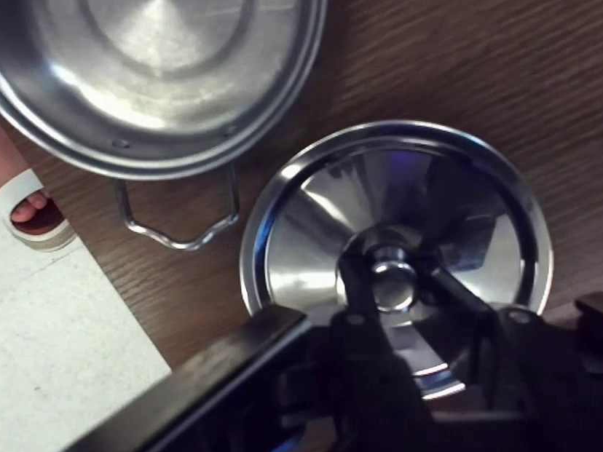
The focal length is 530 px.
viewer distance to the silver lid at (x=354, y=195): 7 inches
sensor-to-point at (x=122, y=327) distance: 40 inches
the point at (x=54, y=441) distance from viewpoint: 45 inches
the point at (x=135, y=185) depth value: 7 inches
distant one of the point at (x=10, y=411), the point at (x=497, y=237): the point at (x=10, y=411)
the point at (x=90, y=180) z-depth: 7 inches
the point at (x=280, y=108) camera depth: 6 inches
